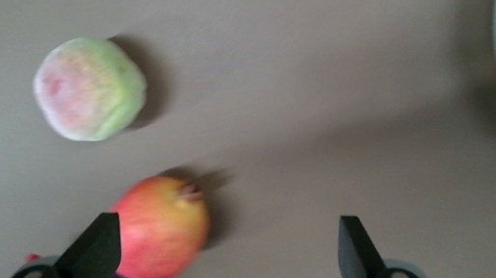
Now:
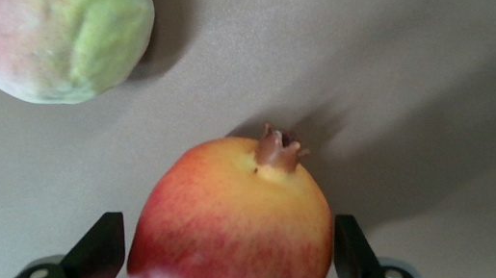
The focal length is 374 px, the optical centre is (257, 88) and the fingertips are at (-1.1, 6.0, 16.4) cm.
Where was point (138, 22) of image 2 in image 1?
[135, 112]
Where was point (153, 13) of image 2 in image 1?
[144, 103]
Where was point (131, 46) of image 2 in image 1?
[129, 122]
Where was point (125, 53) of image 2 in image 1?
[125, 124]
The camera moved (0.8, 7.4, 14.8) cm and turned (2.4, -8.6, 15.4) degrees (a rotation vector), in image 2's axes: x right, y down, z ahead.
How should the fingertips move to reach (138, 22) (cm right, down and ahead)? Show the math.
Match in image 1: (135, 112)
Lens distortion: small
Corrected for the turn = (135, 112) rotated by (-2.4, 8.6, -15.4) degrees = (206, 150)
Parallax in y = 150 - 22 = 128 px
Pixels from centre = 150 - 88 = 62 px
Depth = (focal length · move down - pixels from centre · move ahead) / parallax = (374 · 7.4 - 62 · 14.8) / 128 = (2767.6 - 917.6) / 128 = 1850 / 128 = 14.5 cm
Right of the camera = (x - centre x) · depth / focal length = (138 - 257) · 14.5 / 374 = -4.6 cm
Down from the camera = (y - centre y) · depth / focal length = (22 - 88) · 14.5 / 374 = -2.6 cm
Offset = (right, down, depth) - fingertips = (-4.6, -2.6, 14.5) - (-1.1, 6.0, 16.4) = (-3.5, -8.6, -1.9) cm
Between the fingers? no
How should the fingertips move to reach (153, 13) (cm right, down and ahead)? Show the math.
Match in image 1: (144, 103)
Lens distortion: small
Corrected for the turn = (144, 103) rotated by (-2.4, 8.6, -15.4) degrees = (212, 139)
Parallax in y = 139 - 13 = 126 px
Pixels from centre = 139 - 88 = 51 px
Depth = (focal length · move down - pixels from centre · move ahead) / parallax = (374 · 7.4 - 51 · 14.8) / 126 = (2767.6 - 754.8) / 126 = 2012.8 / 126 = 16.0 cm
Right of the camera = (x - centre x) · depth / focal length = (153 - 257) · 16.0 / 374 = -4.4 cm
Down from the camera = (y - centre y) · depth / focal length = (13 - 88) · 16.0 / 374 = -3.2 cm
Offset = (right, down, depth) - fingertips = (-4.4, -3.2, 16.0) - (-1.1, 6.0, 16.4) = (-3.3, -9.2, -0.4) cm
Between the fingers? no
